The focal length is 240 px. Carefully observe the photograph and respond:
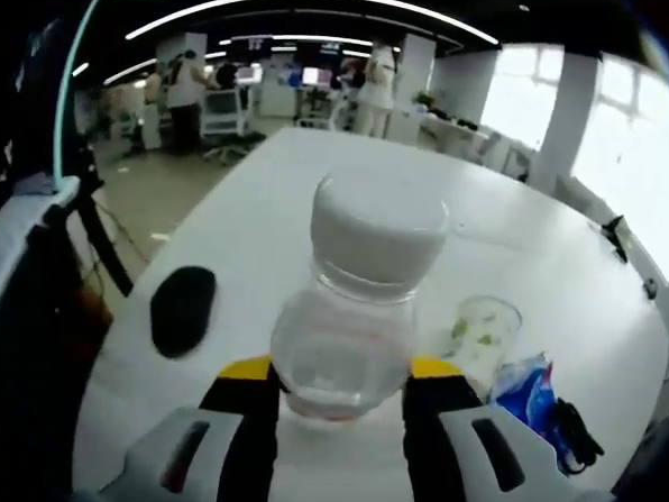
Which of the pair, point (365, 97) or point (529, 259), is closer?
point (529, 259)

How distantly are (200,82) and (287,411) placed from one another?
2953 millimetres

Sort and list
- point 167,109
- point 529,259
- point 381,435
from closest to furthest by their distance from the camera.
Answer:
point 381,435, point 529,259, point 167,109

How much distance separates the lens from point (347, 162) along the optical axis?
578 mm

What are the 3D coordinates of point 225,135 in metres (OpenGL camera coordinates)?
(-1.186, 1.245, -2.162)

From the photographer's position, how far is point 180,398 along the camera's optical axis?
0.463 ft

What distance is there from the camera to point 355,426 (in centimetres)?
15.1

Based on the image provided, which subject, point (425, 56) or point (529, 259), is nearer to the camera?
point (529, 259)

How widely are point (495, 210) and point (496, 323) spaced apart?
18.83 inches

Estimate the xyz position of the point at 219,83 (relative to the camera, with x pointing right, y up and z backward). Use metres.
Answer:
(-1.153, 1.655, -1.726)

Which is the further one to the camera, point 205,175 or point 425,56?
point 425,56

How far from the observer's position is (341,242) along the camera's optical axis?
2.32 inches

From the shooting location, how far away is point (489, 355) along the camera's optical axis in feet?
0.48

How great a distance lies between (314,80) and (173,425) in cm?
346.6

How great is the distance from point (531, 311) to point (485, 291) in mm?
95

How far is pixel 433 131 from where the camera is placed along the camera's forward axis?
10.674ft

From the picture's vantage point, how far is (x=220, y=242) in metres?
0.29

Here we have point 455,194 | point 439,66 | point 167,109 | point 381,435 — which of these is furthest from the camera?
point 439,66

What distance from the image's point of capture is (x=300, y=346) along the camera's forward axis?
7.7cm

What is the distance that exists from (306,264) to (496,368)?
0.758 feet

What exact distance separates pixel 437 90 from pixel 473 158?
3847 mm

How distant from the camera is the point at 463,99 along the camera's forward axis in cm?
376.9

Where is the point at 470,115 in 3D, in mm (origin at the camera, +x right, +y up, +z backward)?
(2689, 2723, -3609)
